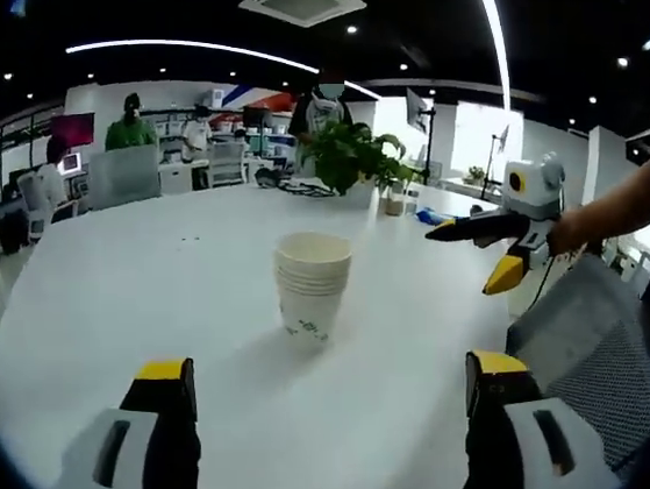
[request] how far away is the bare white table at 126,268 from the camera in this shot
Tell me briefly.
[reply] Approximately 35cm.
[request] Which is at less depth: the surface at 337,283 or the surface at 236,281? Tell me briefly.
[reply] Looks like the surface at 337,283.
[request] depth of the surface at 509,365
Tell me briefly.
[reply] Roughly 7cm.
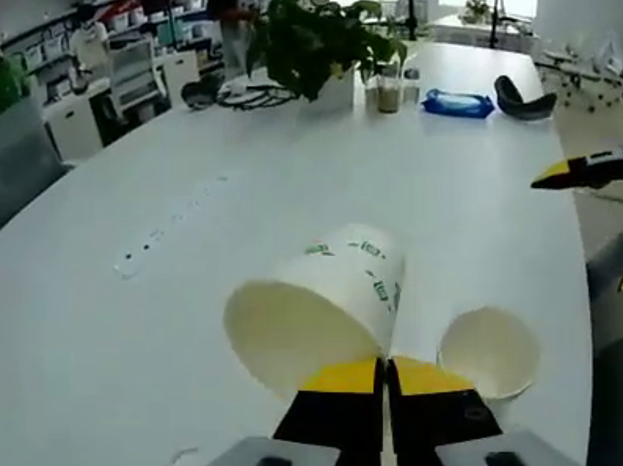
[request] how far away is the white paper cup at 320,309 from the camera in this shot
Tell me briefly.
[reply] Approximately 11cm.
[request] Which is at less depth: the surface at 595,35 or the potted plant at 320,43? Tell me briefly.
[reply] Looks like the potted plant at 320,43.
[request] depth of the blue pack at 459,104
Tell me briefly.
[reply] Roughly 69cm.
